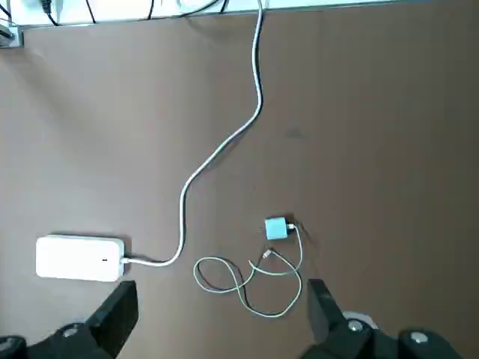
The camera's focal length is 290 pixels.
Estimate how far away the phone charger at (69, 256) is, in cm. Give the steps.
Physical size ≈ 18.7 cm
Edges: (36, 255), (121, 260)
Size in the image = sqrt((121 - 36)^2 + (260 - 255)^2) = 85 px
Depth = focal length * physical size / size in the image = 290 * 18.7 / 85 = 63.8 cm
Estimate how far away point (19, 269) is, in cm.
65.2
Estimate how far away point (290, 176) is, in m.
0.623
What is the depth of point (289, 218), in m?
0.628
